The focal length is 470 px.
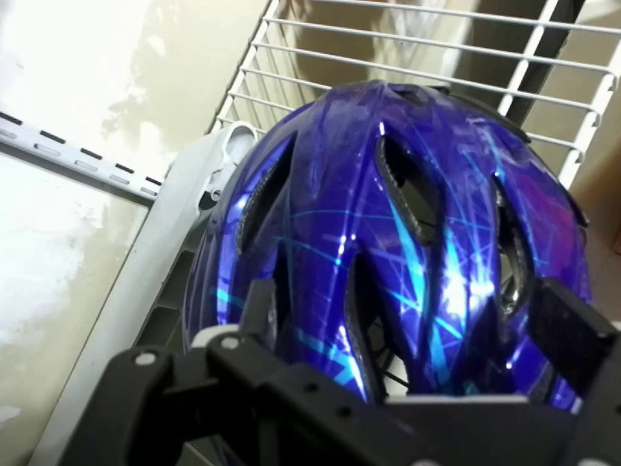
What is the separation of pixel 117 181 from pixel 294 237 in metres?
0.274

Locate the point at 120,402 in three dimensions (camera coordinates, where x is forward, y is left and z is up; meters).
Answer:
(0.094, 0.037, -0.033)

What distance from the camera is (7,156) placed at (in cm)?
35.5

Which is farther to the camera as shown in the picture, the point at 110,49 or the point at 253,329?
the point at 110,49

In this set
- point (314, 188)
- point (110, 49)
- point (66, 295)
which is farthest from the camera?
point (66, 295)

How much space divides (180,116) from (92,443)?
0.399m

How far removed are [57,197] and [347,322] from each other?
1.031 ft

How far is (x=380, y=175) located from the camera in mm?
195

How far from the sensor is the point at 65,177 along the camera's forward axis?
0.391 metres

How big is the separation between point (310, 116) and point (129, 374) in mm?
152

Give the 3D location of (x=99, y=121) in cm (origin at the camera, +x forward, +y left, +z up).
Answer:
(39.2, 17.2, 9.1)

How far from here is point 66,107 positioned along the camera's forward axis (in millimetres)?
371

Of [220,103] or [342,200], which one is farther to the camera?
[220,103]

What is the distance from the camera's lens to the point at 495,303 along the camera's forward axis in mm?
171

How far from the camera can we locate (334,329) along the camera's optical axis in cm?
17.3

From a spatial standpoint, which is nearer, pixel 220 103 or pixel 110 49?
pixel 110 49

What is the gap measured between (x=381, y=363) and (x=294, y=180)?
82 millimetres

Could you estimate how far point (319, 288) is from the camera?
0.177 meters

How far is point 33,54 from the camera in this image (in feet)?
1.128

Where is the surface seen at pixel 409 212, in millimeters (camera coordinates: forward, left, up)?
(190, -40, 8)

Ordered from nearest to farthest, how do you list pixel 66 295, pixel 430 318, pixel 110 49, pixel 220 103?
1. pixel 430 318
2. pixel 110 49
3. pixel 66 295
4. pixel 220 103

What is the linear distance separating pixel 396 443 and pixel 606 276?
1.808ft

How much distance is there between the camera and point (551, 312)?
5.72 inches
